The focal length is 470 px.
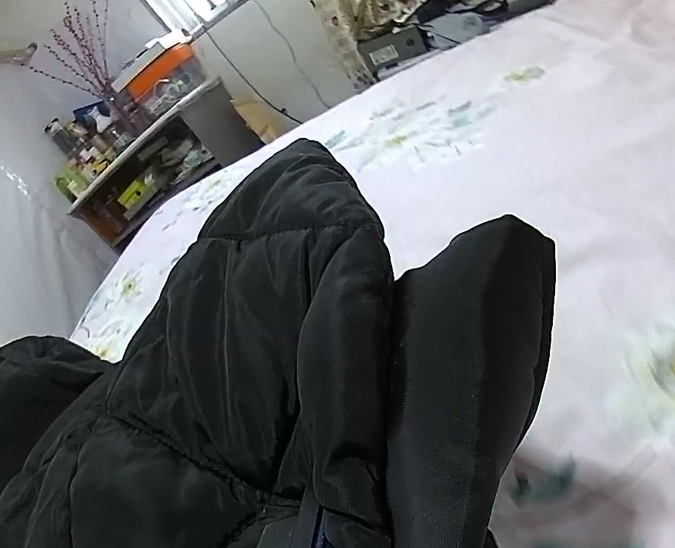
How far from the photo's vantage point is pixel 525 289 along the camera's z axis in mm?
104

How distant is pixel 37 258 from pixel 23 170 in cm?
39.4

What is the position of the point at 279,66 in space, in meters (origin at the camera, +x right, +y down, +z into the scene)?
(-0.244, -0.860, 1.765)

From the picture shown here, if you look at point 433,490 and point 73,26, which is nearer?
point 433,490

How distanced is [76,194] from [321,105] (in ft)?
3.448

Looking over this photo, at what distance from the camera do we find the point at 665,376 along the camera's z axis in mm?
206

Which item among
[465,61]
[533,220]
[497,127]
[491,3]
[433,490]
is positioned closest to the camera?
[433,490]

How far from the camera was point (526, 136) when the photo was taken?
47.6 cm

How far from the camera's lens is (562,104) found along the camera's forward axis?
0.484m

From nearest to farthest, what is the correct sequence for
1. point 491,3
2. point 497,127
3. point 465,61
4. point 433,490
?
point 433,490 < point 497,127 < point 465,61 < point 491,3

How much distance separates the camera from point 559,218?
1.153 ft

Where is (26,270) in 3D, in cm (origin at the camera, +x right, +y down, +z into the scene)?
(-111.2, -7.0, 140.5)

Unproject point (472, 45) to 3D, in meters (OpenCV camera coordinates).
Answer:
(0.266, -0.493, 0.868)

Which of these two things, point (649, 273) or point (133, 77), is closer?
point (649, 273)

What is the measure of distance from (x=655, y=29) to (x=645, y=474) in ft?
2.177

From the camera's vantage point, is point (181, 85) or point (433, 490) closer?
point (433, 490)

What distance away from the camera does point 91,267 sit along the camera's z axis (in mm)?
1678

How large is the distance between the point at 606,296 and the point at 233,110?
1.763 m

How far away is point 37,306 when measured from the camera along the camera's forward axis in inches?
54.99

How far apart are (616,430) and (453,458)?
184mm

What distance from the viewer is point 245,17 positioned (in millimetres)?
1639

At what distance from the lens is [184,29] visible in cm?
168.1

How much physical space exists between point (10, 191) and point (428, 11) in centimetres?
159.0
